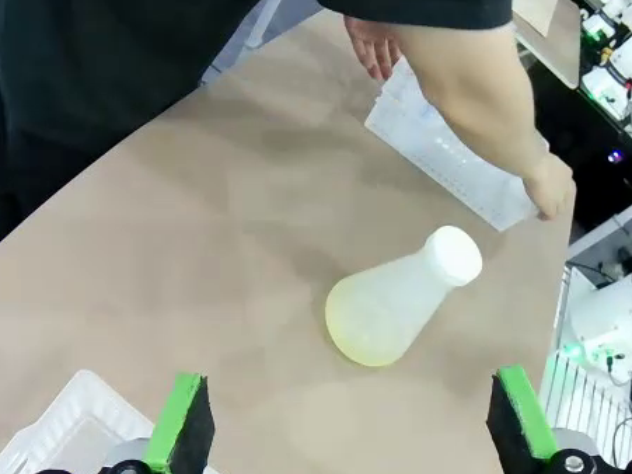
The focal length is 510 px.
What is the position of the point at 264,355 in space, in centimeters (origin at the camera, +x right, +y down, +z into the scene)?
(-5.1, 11.4, 47.9)

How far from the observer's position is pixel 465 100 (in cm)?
43.0

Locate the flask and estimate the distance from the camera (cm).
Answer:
[404,299], 44.5 cm

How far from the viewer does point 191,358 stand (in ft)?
1.464

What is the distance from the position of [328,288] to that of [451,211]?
0.262 metres

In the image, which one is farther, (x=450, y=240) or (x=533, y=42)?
(x=533, y=42)

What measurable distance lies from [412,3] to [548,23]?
1.874m

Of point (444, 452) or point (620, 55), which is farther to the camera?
point (620, 55)

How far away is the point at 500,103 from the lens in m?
0.429

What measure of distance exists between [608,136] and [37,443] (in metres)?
2.091

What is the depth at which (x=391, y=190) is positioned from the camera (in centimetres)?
67.8

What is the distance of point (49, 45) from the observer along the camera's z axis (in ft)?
1.321

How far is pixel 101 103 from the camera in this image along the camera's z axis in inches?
18.76

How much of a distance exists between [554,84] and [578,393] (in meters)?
1.473

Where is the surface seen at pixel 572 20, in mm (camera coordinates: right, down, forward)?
(1238, -1073, 2105)

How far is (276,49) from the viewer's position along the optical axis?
0.734 metres

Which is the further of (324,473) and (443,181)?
(443,181)

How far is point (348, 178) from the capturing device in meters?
0.655
